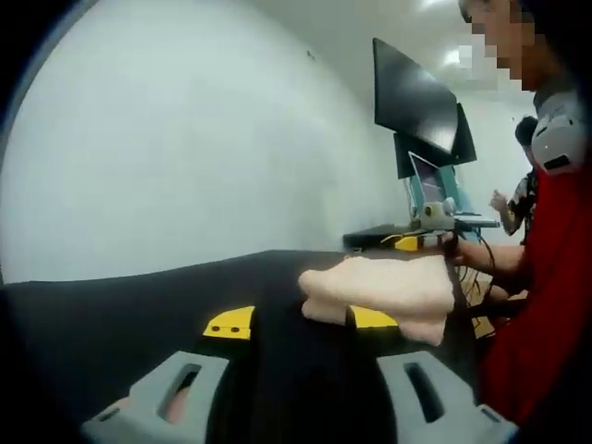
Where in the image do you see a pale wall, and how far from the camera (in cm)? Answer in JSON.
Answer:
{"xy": [185, 129], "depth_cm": 54.4}

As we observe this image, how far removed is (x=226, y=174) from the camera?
2.247 feet

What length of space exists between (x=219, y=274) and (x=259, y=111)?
75.1 centimetres

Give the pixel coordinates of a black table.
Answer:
(139,296)

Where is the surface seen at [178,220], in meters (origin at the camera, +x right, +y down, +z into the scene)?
(-0.387, -0.005, 0.538)

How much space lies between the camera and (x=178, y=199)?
21.22 inches

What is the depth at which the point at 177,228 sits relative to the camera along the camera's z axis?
532 millimetres

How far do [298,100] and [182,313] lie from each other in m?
1.214

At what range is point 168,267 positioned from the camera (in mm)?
498

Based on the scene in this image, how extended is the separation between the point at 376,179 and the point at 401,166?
2.917 feet

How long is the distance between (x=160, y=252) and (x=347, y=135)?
61.03 inches

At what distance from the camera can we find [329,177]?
4.075 feet

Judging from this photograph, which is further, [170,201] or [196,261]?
[196,261]

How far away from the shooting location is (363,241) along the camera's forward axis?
1.315m

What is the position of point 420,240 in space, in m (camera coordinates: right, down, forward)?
(0.230, 0.036, 0.327)

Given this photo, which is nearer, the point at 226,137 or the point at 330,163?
the point at 226,137

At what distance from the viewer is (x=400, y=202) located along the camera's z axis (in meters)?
2.455

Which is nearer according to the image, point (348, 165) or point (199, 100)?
point (199, 100)

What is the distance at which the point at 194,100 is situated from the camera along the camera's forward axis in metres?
0.558
